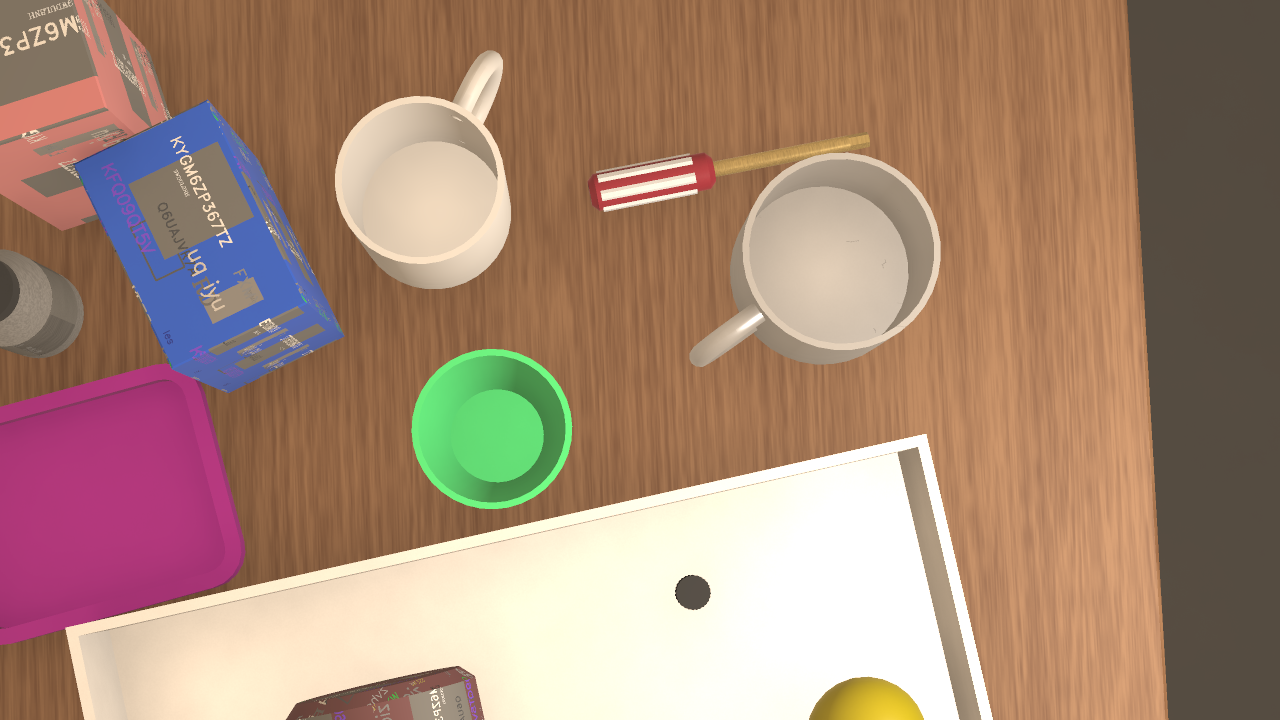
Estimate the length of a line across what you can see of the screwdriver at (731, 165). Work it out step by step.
Physical size ≈ 13.9 cm
Endpoints: (589, 193), (869, 139)
Size in pixels = √((869 − 589)² + (193 − 139)²) = 285 px
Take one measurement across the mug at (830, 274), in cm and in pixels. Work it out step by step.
Physical size ≈ 10.3 cm
Endpoints: (796, 359), (877, 160)
Size in pixels = √((877 − 796)² + (359 − 160)²) = 215 px
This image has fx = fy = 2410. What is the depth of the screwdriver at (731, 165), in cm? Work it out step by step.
Distance = focal length × physical size / size in pixels = 2410 × 13.9 / 285 = 117.5 cm
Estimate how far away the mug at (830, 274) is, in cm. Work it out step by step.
Distance = focal length × physical size / size in pixels = 2410 × 10.3 / 215 = 115.5 cm
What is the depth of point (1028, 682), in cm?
117.2
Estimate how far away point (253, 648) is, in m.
1.160
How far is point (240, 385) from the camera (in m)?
1.165
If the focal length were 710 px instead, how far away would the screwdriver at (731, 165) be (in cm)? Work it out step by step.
Distance = focal length × physical size / size in pixels = 710 × 13.9 / 285 = 34.6 cm
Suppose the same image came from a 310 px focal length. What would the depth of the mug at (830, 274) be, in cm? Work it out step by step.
Distance = focal length × physical size / size in pixels = 310 × 10.3 / 215 = 14.9 cm
